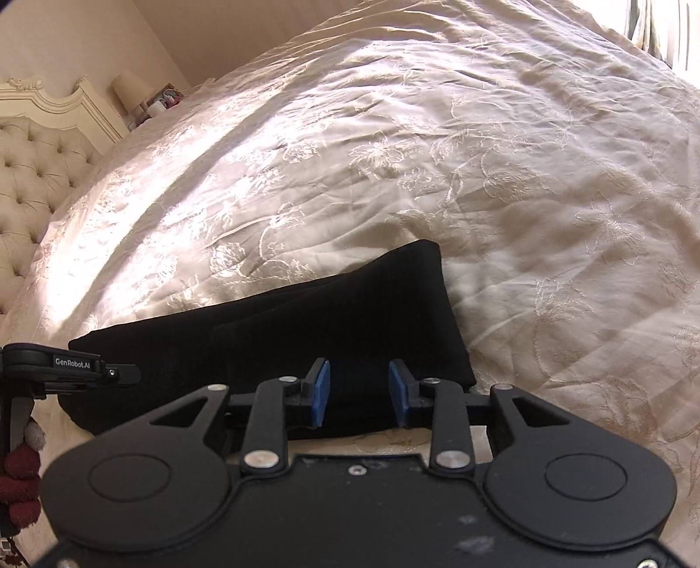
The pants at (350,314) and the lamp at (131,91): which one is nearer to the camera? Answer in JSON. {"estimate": "pants"}
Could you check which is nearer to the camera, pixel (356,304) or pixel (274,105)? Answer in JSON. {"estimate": "pixel (356,304)"}
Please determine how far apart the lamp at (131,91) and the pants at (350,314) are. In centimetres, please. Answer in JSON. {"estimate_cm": 191.8}
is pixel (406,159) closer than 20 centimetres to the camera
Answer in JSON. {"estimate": false}
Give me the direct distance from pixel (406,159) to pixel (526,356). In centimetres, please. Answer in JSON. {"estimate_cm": 24.5}
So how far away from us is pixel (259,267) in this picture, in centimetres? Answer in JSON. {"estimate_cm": 32.2}
